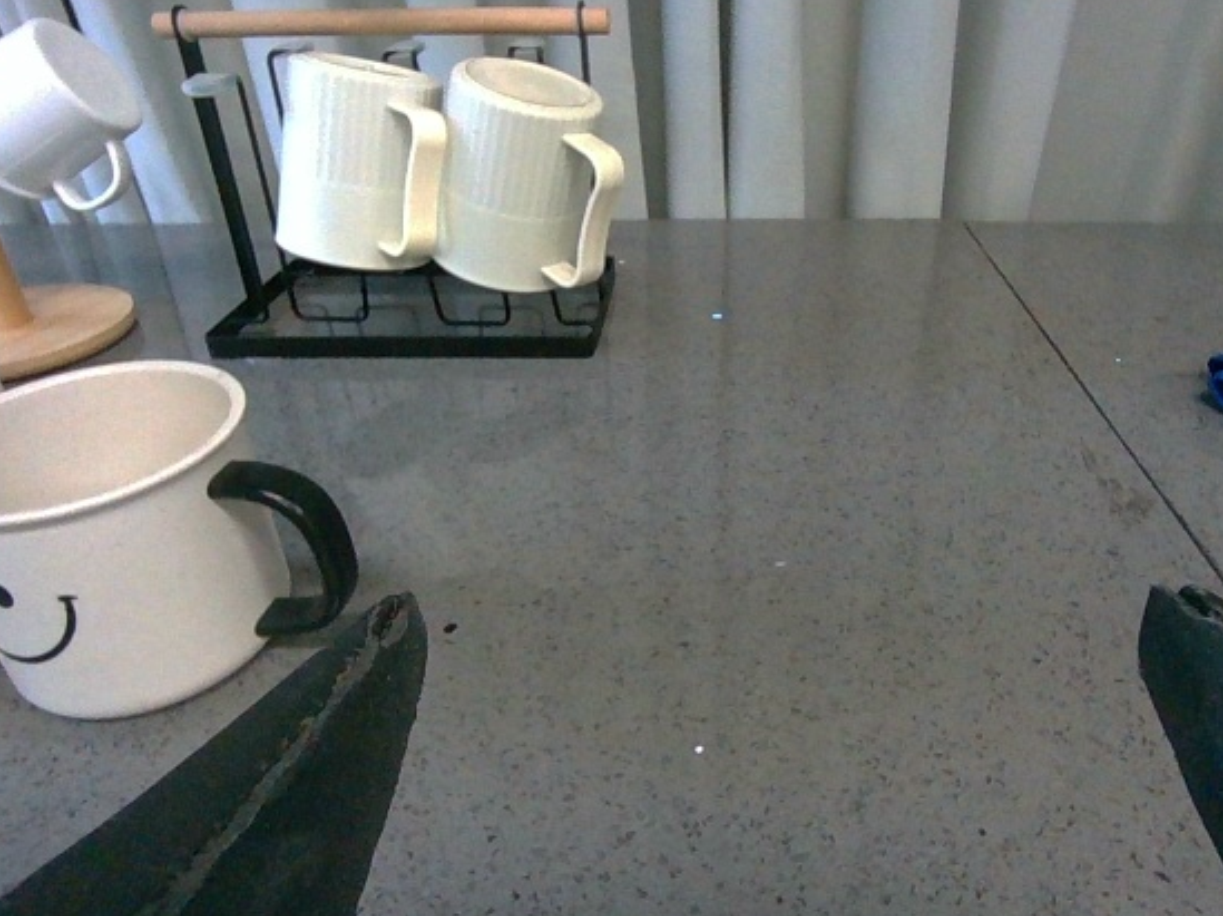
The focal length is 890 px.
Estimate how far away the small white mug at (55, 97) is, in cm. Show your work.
Physical size: about 9.1 cm
Endpoints: (55, 23), (55, 197)
Size in pixels = 197 - 23 = 174 px
Distance = focal length * physical size / size in pixels = 890 * 9.1 / 174 = 46.5 cm
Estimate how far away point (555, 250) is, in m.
0.456
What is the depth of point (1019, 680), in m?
0.293
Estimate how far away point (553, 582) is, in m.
0.337
